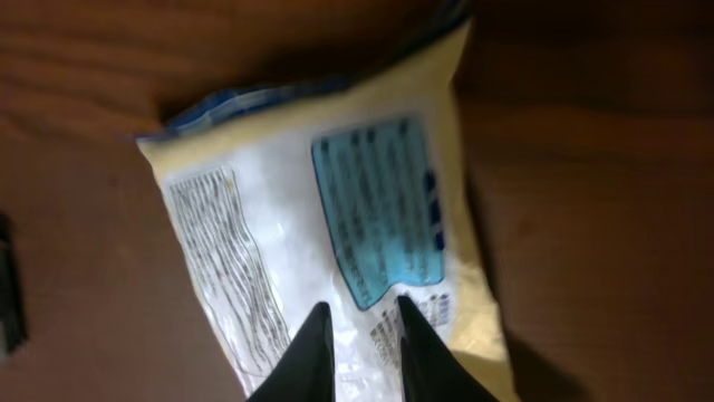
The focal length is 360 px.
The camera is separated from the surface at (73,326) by 192 mm.
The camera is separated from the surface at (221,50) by 152 mm.
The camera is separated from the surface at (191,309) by 182 mm.
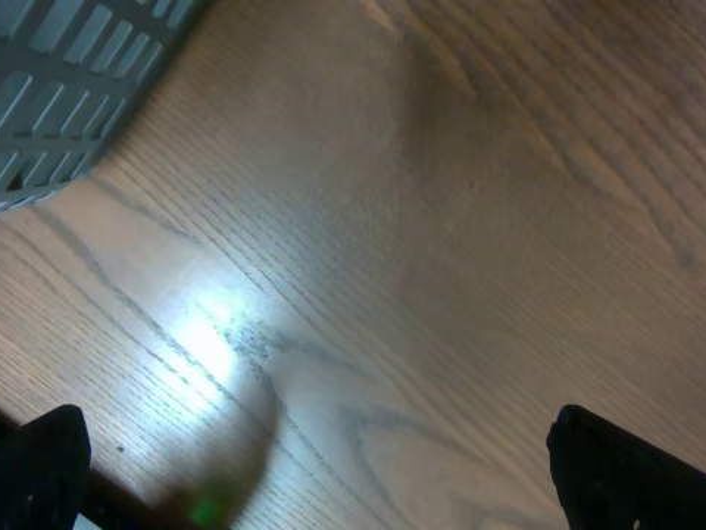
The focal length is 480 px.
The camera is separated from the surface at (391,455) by 346 mm.
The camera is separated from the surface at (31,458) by 77 mm.
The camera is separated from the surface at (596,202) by 314 mm.
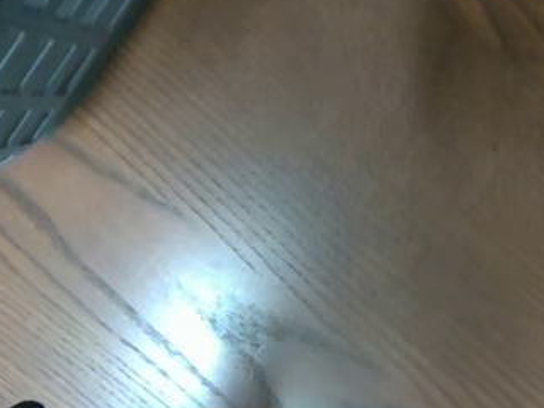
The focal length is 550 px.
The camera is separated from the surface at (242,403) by 336 mm.
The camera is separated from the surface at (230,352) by 334 mm.
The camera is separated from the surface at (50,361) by 353 mm.
